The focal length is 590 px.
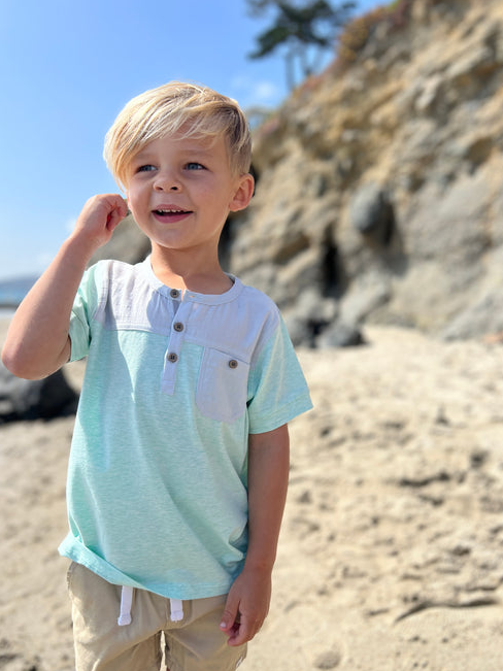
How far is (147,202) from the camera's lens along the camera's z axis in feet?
3.96

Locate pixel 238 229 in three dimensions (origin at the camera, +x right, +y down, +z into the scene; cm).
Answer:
(-29, -239, 1338)

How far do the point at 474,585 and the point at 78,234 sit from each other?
1.99m

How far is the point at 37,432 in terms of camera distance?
4904 mm

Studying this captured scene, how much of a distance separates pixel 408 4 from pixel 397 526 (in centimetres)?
1010

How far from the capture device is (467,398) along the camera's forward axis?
14.5ft

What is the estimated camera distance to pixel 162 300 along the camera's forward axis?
4.05 feet

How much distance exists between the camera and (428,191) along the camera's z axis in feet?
31.1

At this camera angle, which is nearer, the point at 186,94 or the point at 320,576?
the point at 186,94

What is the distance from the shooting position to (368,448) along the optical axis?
364 centimetres

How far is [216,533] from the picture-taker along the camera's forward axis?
3.88ft

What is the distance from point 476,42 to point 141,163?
9384 mm

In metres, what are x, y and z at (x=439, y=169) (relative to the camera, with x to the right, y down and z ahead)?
(2.97, -2.62, 9.31)

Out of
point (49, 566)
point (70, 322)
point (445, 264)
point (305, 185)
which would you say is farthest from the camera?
point (305, 185)

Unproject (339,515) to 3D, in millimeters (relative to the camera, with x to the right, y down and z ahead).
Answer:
(439, 899, 2929)

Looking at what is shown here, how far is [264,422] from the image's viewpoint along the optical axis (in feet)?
4.05

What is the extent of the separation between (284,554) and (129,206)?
76.6 inches

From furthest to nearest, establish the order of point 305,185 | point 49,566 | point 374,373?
point 305,185, point 374,373, point 49,566

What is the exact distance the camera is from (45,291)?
3.67 ft

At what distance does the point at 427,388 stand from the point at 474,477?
5.87 feet

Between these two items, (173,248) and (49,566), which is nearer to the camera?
(173,248)

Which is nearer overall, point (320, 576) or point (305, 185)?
point (320, 576)

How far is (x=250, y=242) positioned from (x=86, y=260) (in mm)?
11619
